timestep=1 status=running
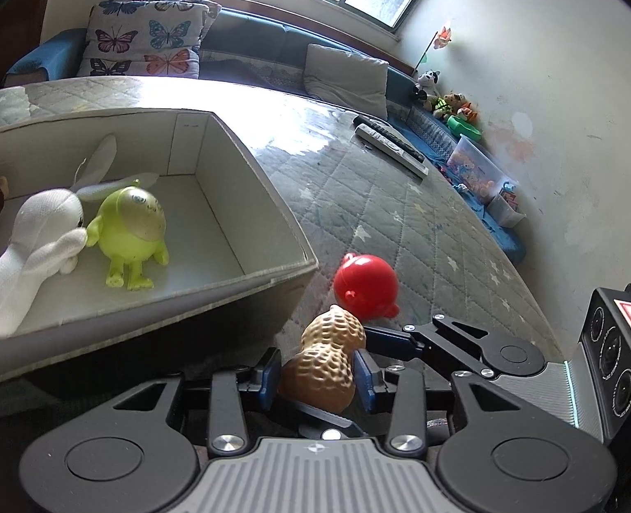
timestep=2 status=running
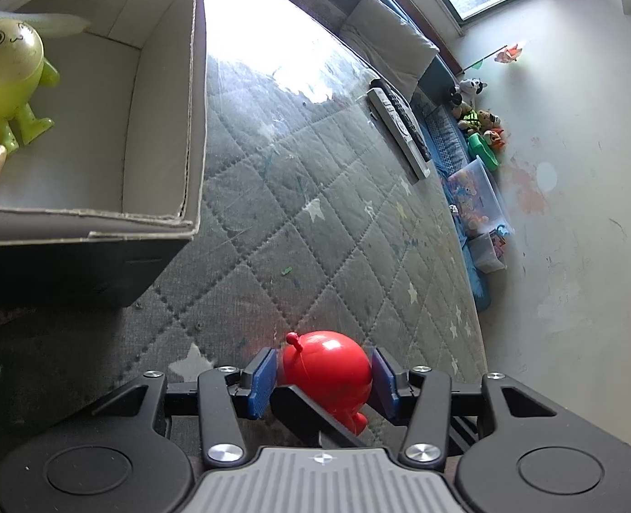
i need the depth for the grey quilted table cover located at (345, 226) 28.3 centimetres
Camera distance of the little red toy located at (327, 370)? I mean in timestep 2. 13.6 centimetres
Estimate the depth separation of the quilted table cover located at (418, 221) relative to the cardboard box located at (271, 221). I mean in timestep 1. 22.1 centimetres
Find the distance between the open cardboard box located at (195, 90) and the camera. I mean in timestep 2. 10.9 centimetres
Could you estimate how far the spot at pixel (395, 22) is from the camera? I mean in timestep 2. 146.5 centimetres
